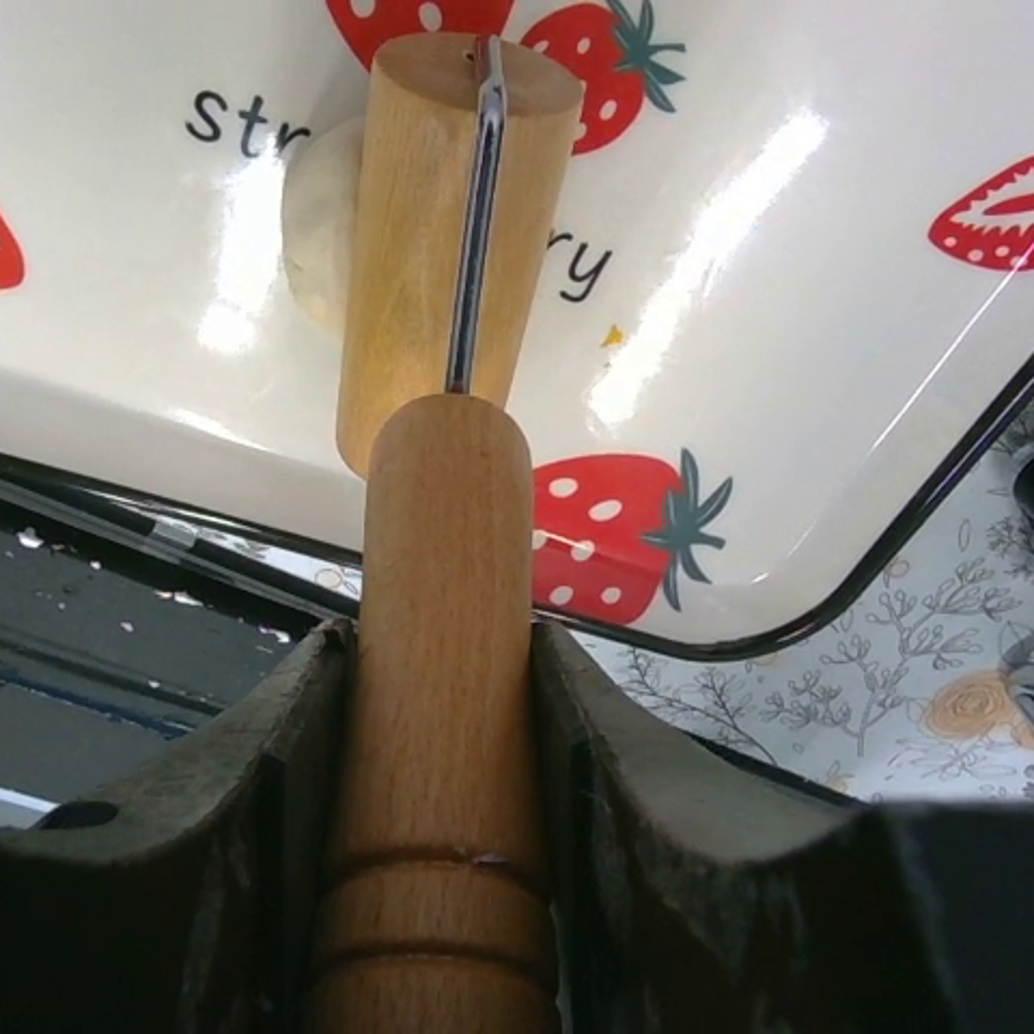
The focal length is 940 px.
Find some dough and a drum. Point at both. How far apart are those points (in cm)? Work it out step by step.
Dough: pixel (317, 214), depth ~ 21.5 cm
Drum: pixel (451, 238), depth ~ 17.4 cm
Gap across the image ~ 3.5 cm
Depth gap = 21.5 - 17.4 = 4.1 cm
Straight-line distance = sqrt(gap across the image**2 + depth gap**2) = sqrt(3.5**2 + 4.1**2) = 5.4 cm
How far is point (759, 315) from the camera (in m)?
0.254
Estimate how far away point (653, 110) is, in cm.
21.9
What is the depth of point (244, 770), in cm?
8.7
